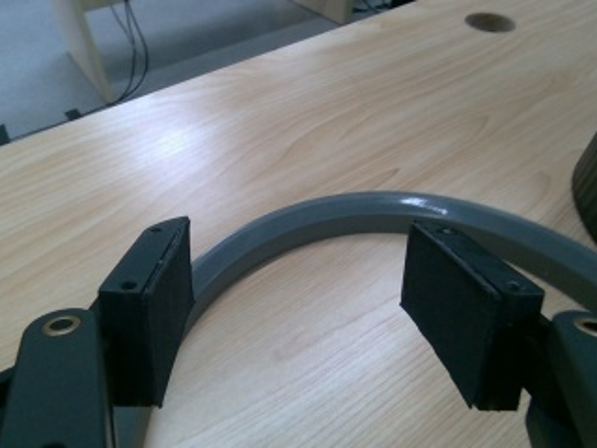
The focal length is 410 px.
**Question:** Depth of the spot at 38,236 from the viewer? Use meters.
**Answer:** Depth: 0.227 m.

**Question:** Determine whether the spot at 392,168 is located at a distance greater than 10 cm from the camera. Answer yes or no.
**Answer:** yes

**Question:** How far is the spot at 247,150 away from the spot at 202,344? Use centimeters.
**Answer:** Roughly 14.6 cm in a straight line.

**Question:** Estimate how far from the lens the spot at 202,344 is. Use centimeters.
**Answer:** It's about 18.9 cm away.

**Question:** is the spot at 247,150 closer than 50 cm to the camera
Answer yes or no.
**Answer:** yes

